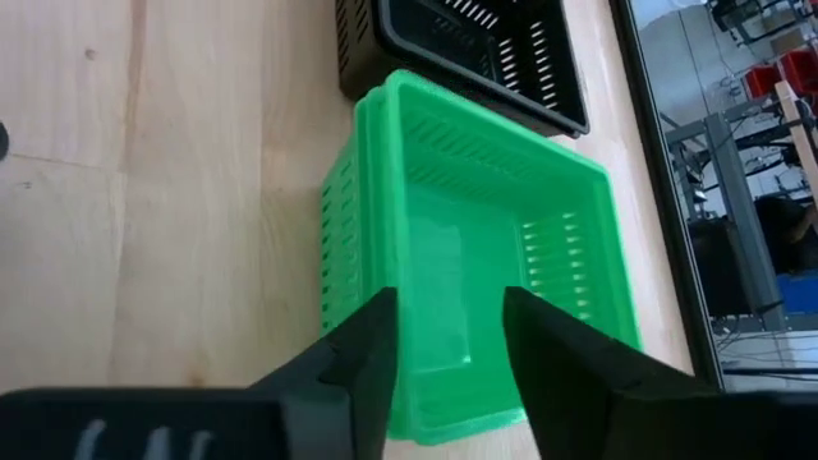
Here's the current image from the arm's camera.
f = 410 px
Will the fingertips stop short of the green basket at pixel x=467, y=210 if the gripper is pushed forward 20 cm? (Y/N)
N

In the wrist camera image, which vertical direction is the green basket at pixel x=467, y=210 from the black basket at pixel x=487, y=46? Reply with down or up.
down

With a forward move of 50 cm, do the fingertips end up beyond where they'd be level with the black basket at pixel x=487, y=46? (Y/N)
Y

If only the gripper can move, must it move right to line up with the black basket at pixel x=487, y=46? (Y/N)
Y

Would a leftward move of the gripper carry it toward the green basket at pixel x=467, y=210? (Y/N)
N

